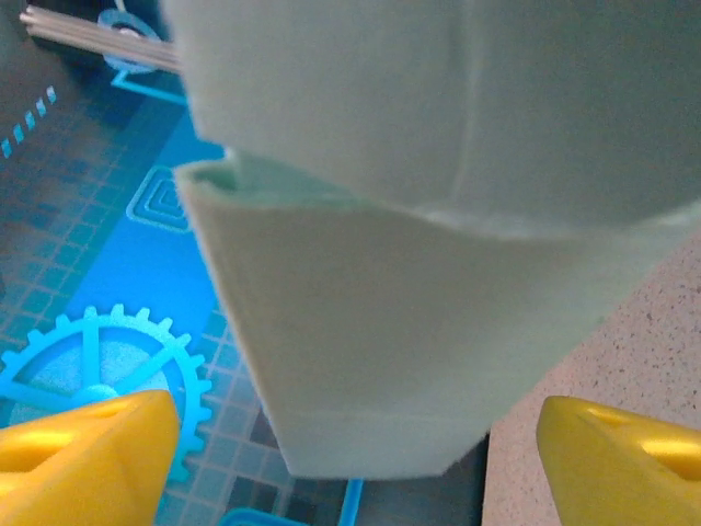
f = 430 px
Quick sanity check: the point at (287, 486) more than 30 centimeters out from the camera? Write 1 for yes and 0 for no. 1
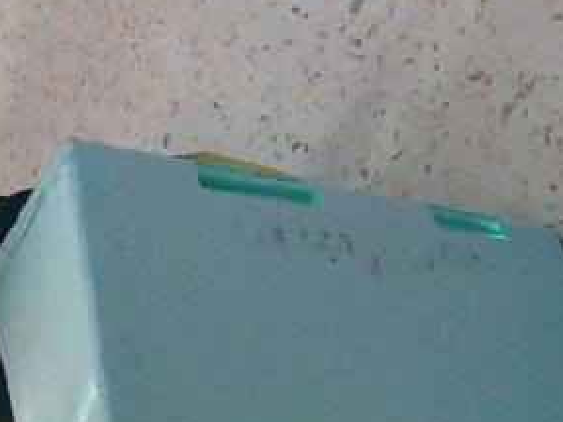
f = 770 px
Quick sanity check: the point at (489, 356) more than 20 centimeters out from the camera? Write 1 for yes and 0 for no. 0
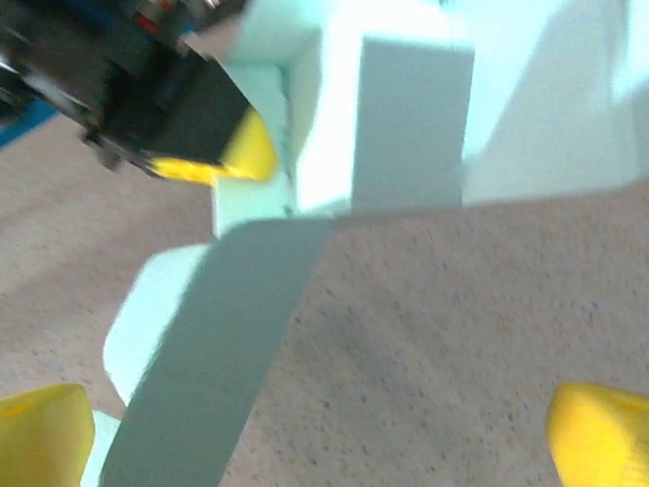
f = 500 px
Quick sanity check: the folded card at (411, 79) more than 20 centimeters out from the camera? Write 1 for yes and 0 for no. 0
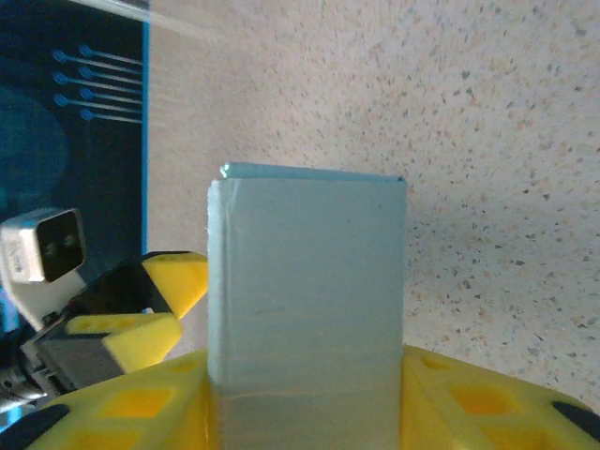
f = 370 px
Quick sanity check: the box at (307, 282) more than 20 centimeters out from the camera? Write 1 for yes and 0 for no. 0
